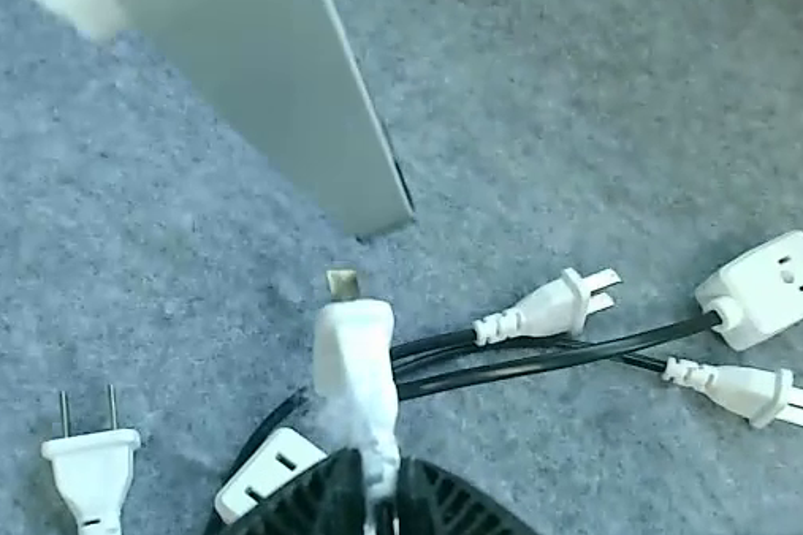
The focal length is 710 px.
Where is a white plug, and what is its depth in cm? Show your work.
Location: (780, 282)
Opposite edges: (747, 252), (791, 325)
Size in pixels = √((791 − 747)² + (325 − 252)²) = 85 px
True size ≈ 2.9 cm
Depth = focal length × true size / size in pixels = 710 × 2.9 / 85 = 24.2 cm
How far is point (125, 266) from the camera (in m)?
0.231
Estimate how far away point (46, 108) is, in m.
0.252
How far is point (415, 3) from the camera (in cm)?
31.2
